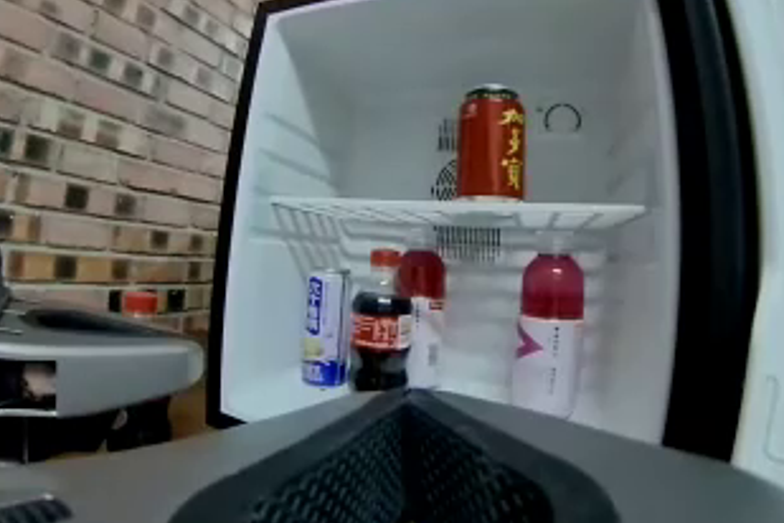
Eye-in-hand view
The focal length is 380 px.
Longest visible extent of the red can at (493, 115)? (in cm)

10.6 cm

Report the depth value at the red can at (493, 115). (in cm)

34.5 cm

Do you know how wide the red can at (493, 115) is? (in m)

0.062 m

